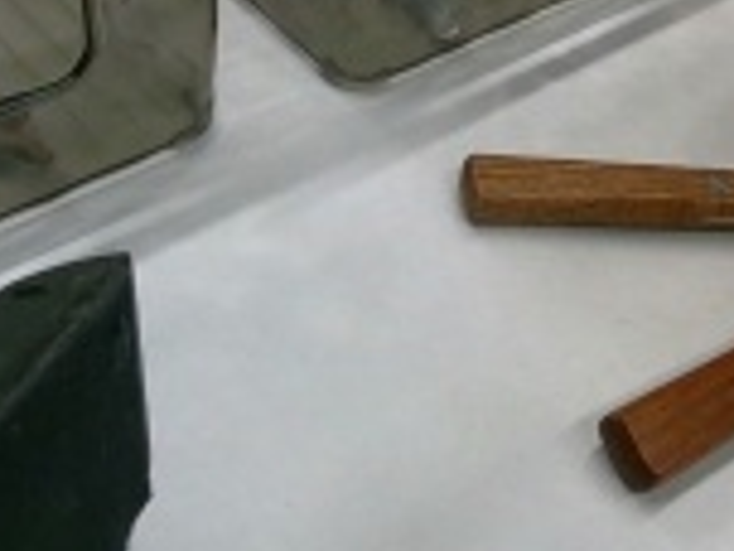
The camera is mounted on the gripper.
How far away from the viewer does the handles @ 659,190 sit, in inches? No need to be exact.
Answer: Estimated at 10 in.
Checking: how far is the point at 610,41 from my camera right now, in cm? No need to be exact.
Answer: 30 cm, roughly.
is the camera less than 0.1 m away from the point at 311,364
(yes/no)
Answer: No.
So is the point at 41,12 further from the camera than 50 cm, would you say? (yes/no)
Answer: No.
